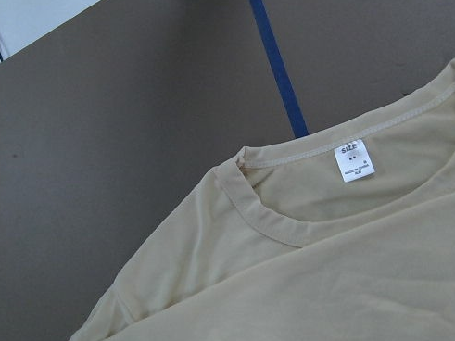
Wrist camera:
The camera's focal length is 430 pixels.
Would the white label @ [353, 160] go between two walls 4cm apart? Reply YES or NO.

YES

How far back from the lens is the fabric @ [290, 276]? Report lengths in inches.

approx. 11.3in

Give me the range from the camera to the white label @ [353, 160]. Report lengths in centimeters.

approx. 28.9cm

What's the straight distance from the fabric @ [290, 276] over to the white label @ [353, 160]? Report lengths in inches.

approx. 3.5in

